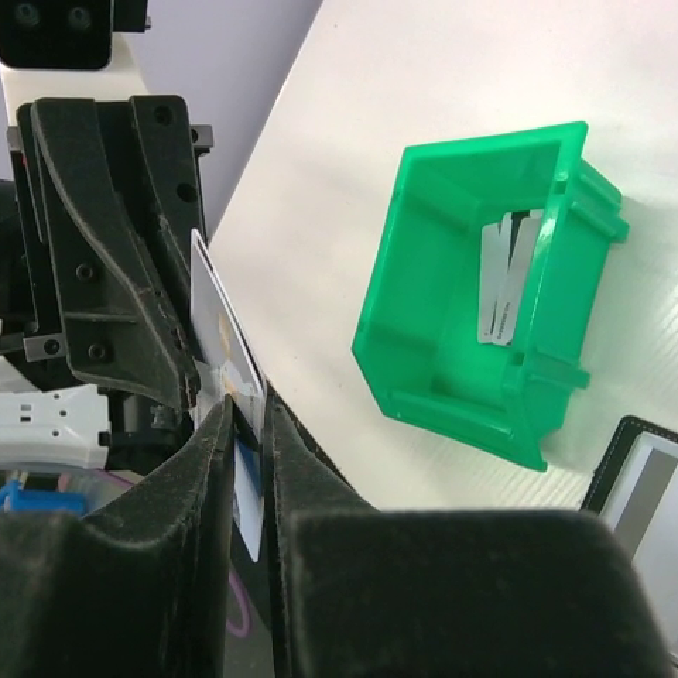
Input: How distant is the green bin at (465, 408) from the gripper fingertips?
Output: 22.9cm
